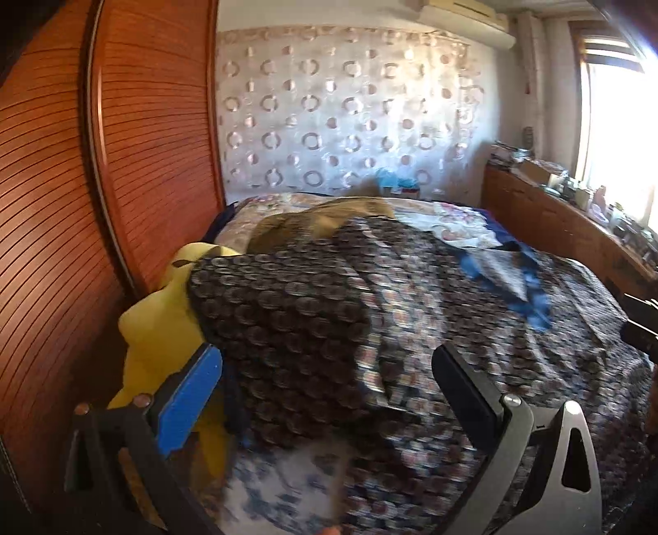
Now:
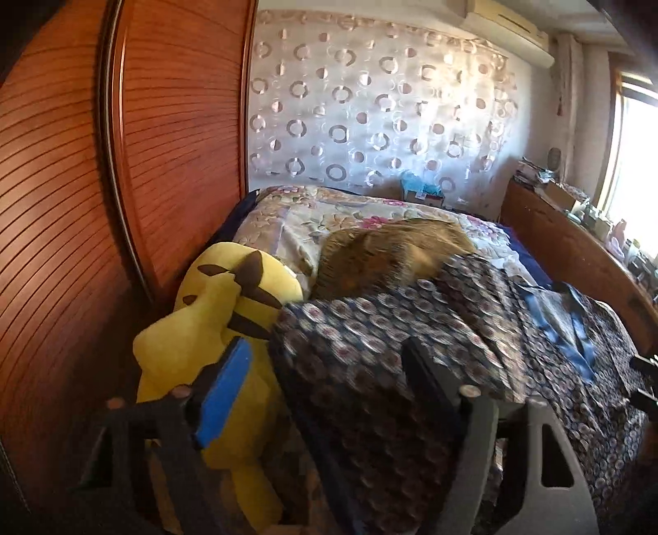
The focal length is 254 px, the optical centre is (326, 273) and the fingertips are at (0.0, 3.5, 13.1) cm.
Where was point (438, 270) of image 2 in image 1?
[337, 230]
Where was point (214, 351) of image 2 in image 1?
[181, 327]
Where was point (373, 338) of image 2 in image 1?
[258, 276]
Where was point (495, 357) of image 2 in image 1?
[365, 283]
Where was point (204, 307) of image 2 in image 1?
[171, 289]
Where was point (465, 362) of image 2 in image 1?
[325, 285]
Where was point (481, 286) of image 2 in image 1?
[374, 236]
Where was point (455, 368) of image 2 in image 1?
[313, 290]
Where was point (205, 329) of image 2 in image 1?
[172, 307]
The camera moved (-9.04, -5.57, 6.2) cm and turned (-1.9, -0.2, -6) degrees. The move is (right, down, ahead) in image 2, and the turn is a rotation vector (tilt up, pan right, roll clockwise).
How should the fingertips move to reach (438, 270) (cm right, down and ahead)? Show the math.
Match in image 1: (337, 230)
Lens distortion: too large to triangulate
Depth ≈ 23.1 cm
Right of the camera ≈ 11.0 cm
Down from the camera ≈ -0.2 cm
From the fingertips = (right, down, depth) - fingertips = (11.0, -0.2, 23.1) - (0.0, 3.5, 13.1) = (11.0, -3.7, 10.0) cm
Is that point where the fingertips would close? no
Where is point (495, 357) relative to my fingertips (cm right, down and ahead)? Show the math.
Match in image 1: (365, 283)
Lens distortion: too large to triangulate
Depth ≈ 14.6 cm
Right of the camera ≈ 12.2 cm
Down from the camera ≈ 6.0 cm
From the fingertips = (right, down, depth) - fingertips = (12.2, 6.0, 14.6) - (0.0, 3.5, 13.1) = (12.2, 2.5, 1.5) cm
Is that point where the fingertips would close? no
